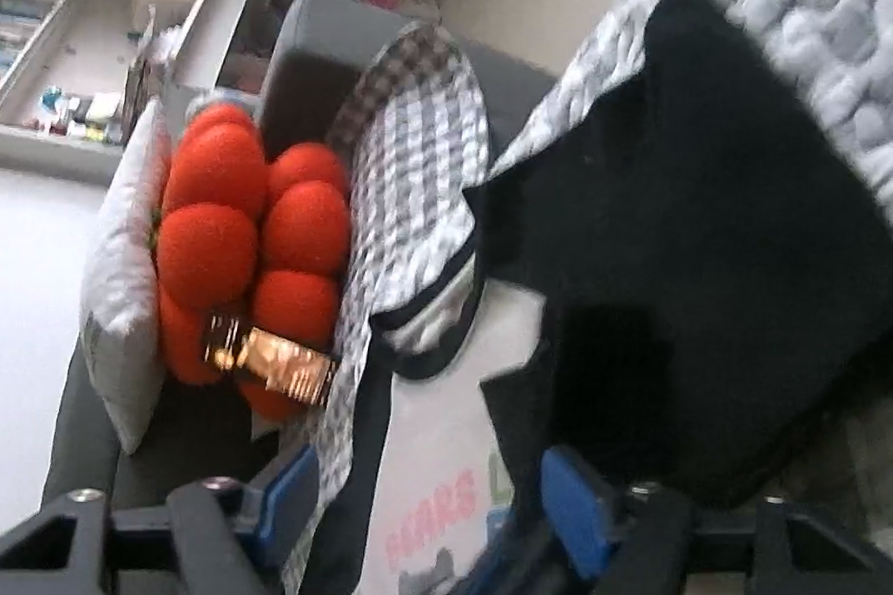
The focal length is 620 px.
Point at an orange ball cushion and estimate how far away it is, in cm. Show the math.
Position in the image: (248, 239)
Endpoints: (202, 310), (211, 204)
Size in the image = √((211 − 202)² + (310 − 204)²) = 106 px
Actual size ≈ 12.4 cm
Depth = focal length × actual size ÷ size in the image = 620 × 12.4 ÷ 106 = 72.5 cm
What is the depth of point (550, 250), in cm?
27.6
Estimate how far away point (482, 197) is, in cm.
32.8
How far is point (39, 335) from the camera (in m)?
1.209
